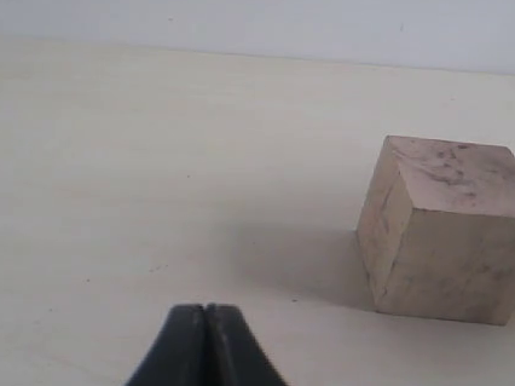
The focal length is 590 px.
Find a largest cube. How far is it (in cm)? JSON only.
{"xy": [449, 229], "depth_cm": 31.6}
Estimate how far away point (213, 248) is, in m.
0.394
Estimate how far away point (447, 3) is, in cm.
63.0
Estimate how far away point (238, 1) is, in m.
0.633
